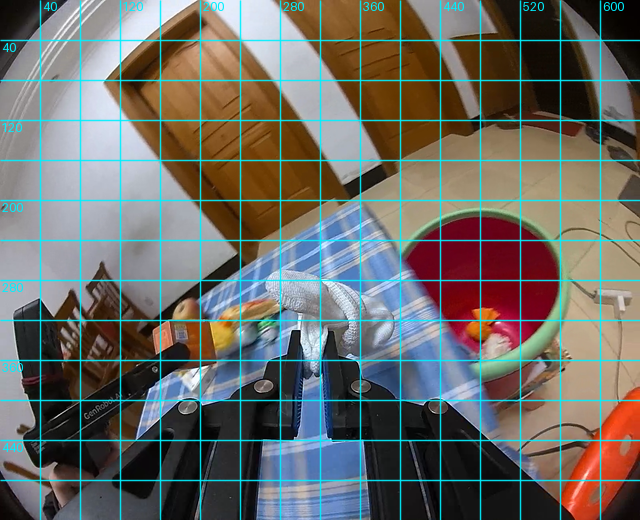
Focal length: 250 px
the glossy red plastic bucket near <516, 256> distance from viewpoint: 0.3 meters
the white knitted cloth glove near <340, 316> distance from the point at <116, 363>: 1.7 meters
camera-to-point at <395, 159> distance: 1.9 meters
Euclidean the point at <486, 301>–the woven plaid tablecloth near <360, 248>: 0.3 meters
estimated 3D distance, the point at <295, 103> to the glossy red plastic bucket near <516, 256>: 1.6 meters
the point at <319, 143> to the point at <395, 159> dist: 0.7 meters
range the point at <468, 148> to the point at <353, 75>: 1.0 meters
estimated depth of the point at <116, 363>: 1.1 meters
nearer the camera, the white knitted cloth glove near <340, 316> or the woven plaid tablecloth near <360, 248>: the white knitted cloth glove
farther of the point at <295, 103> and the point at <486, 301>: the point at <295, 103>
